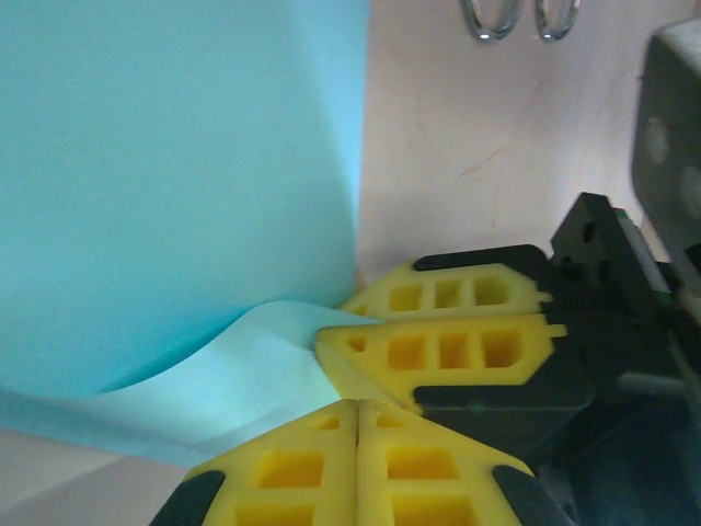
* **the paper located at (176, 164) distance to camera (millimetres):** 90
* **the spot at pixel (624, 160) distance to camera (millimetres):** 397
* **the spot at pixel (541, 128) distance to camera (millimetres):** 231
* **the spot at pixel (164, 152) distance to camera (millimetres):** 88
* **the spot at pixel (521, 194) distance to camera (millimetres):** 231
* **the spot at pixel (414, 29) distance to camera (millimetres):** 136
* **the spot at pixel (657, 81) distance from lens (millimetres):** 98
* **the spot at pixel (504, 387) observed depth (millimetres):** 99
